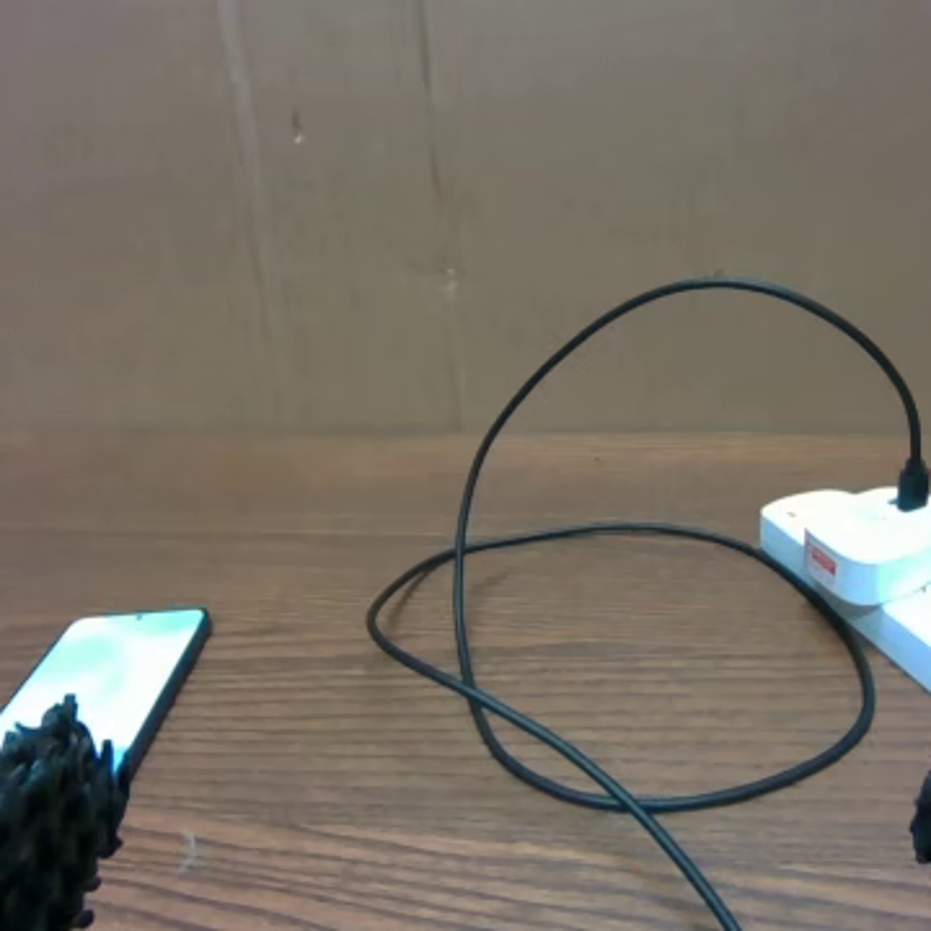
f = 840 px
Input: The phone at (120, 658), left or right of the fingertips, and how much?
Output: left 0.207 m
